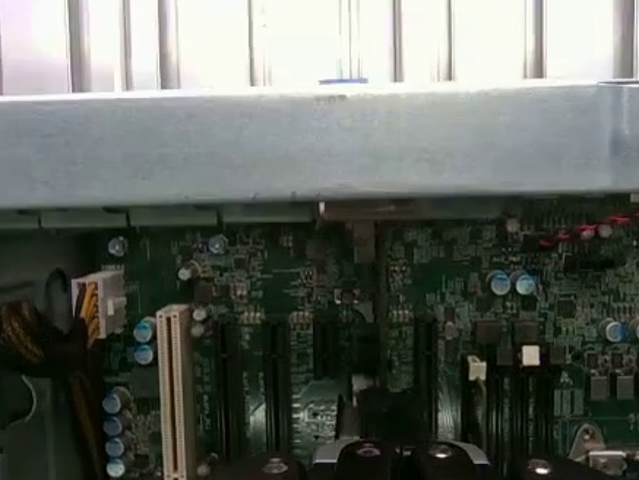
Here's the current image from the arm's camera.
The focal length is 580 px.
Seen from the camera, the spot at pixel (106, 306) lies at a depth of 22.4 centimetres.
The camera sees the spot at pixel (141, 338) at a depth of 23.7 centimetres.
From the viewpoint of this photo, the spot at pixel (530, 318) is 23.1 centimetres away.
